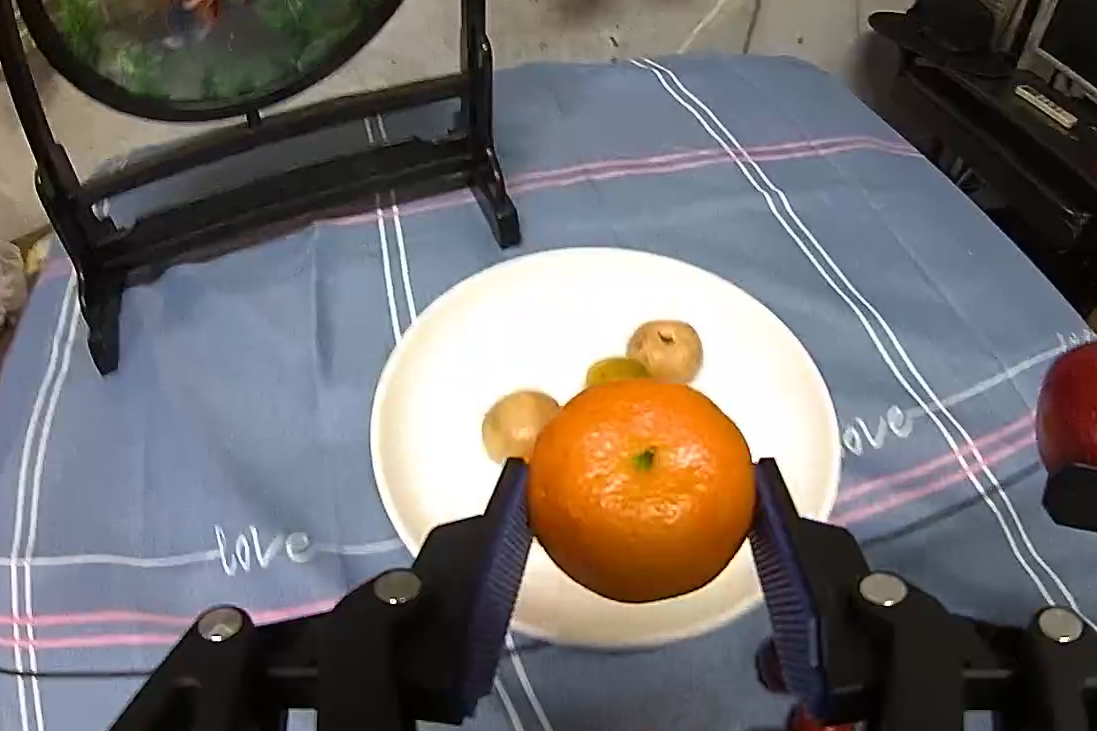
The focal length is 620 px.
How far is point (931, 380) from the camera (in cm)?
39.3
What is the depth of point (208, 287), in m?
0.384
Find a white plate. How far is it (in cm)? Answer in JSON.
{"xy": [529, 323], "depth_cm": 38.5}
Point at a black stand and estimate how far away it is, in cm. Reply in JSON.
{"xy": [113, 255], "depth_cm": 34.7}
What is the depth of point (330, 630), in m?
0.064
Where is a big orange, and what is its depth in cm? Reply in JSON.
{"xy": [640, 476], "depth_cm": 9.8}
